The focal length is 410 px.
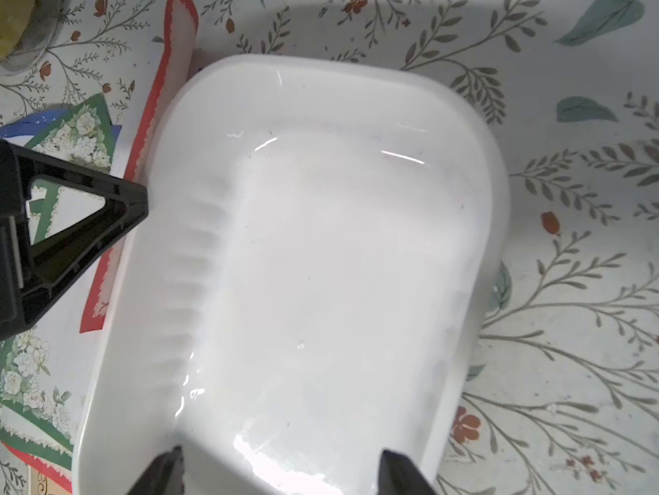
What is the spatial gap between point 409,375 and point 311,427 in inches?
2.40

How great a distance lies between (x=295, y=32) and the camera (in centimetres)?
24.7

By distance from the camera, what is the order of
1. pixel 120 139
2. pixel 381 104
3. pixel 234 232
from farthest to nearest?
pixel 120 139 → pixel 234 232 → pixel 381 104

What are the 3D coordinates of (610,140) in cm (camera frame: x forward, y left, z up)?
(19.3, -12.0, 4.3)

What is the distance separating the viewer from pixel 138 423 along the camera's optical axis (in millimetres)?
222

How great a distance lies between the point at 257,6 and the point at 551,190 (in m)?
0.197

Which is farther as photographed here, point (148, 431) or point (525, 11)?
point (148, 431)

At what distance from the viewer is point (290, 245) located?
23.4 cm

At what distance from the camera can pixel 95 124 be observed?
293mm

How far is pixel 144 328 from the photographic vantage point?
215mm

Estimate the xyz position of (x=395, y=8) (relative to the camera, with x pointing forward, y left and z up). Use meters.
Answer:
(0.228, -0.034, 0.121)

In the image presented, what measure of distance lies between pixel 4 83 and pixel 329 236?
0.346 metres

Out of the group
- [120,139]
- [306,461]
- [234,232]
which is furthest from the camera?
[120,139]

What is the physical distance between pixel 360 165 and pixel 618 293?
0.123 m

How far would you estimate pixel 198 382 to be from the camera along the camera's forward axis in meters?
0.249

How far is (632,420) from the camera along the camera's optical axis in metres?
0.185

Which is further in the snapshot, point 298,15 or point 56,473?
point 56,473

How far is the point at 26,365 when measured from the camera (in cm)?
30.1

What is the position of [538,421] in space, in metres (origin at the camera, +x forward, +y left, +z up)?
(0.195, -0.091, -0.071)

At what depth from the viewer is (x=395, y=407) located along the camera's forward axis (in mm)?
210

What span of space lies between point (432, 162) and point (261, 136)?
95 mm

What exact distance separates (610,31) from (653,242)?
8.8 centimetres

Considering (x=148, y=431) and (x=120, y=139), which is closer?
(x=148, y=431)
